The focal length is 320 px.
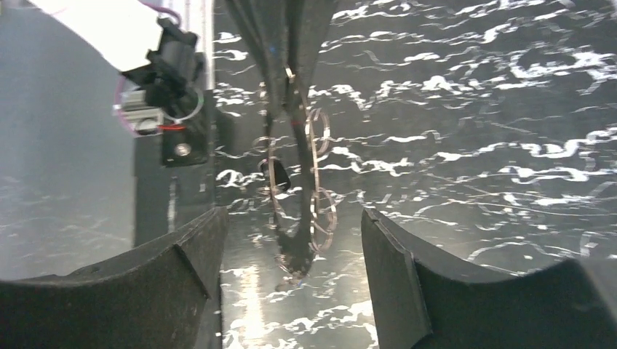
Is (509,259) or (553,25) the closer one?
(509,259)

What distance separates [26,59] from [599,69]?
0.956 m

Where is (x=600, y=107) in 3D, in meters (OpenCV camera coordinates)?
(0.453, -0.108, 0.485)

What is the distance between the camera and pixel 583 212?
43.6 cm

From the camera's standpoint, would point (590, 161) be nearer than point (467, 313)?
No

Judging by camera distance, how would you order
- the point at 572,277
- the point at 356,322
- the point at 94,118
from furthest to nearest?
1. the point at 94,118
2. the point at 356,322
3. the point at 572,277

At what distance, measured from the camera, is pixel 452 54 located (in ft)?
1.704

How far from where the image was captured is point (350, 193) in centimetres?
45.2

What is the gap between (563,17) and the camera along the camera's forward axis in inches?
21.17

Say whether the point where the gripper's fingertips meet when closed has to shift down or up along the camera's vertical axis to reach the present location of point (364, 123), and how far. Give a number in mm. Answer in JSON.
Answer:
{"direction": "up", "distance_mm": 100}

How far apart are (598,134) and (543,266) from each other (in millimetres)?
229

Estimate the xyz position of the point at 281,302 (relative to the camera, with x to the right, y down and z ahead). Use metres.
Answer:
(-0.036, 0.162, 0.410)

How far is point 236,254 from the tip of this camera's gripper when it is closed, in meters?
0.307

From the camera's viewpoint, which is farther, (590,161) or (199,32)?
(199,32)

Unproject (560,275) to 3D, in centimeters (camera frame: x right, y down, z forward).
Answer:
(3.0, 1.2, 3.7)

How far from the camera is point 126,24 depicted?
324mm

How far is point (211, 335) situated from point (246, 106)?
329 mm

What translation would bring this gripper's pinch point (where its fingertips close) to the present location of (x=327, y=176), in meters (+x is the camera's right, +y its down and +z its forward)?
(0.035, -0.020, 0.312)

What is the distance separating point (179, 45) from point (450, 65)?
0.411 m

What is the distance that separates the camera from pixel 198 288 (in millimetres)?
107

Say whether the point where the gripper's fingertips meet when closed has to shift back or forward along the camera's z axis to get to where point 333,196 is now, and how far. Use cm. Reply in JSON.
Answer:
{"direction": "forward", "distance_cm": 30.2}

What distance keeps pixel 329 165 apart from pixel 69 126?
416 millimetres

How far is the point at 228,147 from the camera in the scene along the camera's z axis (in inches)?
18.81

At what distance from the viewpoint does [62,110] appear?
0.505 metres

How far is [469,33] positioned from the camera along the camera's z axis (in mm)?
532

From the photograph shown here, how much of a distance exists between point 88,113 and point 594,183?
2.541 feet

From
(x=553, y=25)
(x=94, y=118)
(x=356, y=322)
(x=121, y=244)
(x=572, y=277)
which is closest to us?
(x=572, y=277)
